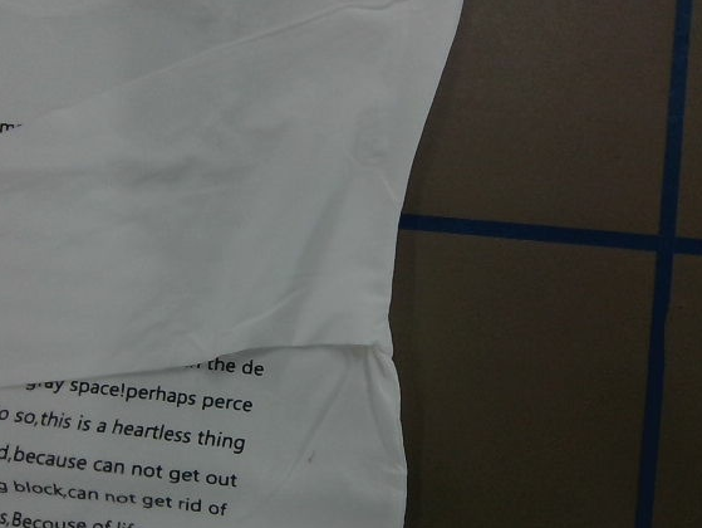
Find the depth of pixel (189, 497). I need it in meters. 0.355
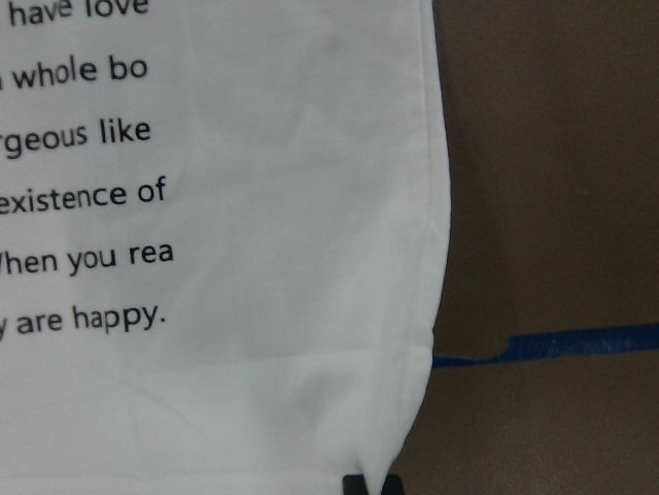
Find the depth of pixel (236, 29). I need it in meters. 0.173
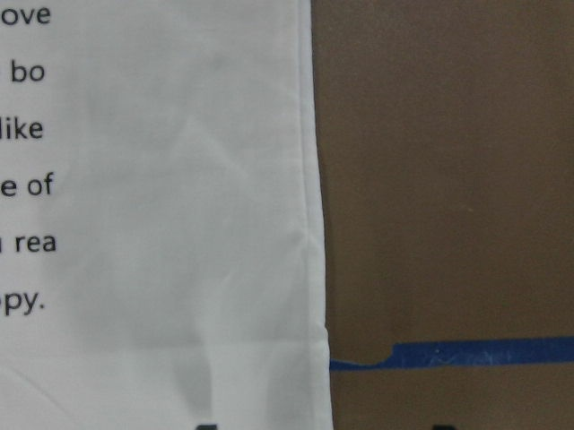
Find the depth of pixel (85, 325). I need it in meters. 0.154
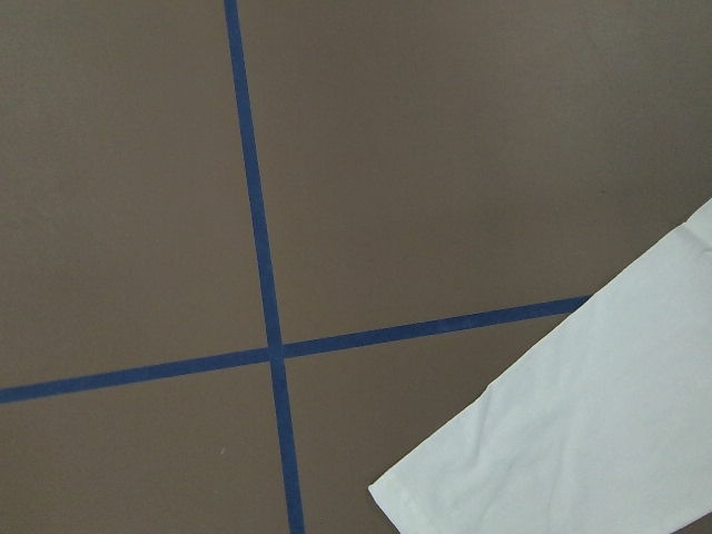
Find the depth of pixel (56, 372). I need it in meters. 0.348
